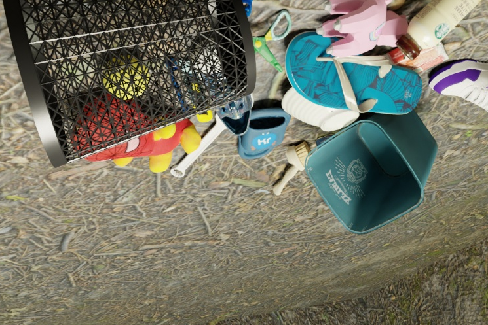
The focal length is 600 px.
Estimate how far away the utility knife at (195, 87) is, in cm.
100.9
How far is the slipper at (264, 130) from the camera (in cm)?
119.0
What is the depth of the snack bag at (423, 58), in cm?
110.2
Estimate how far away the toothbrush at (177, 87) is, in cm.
99.4
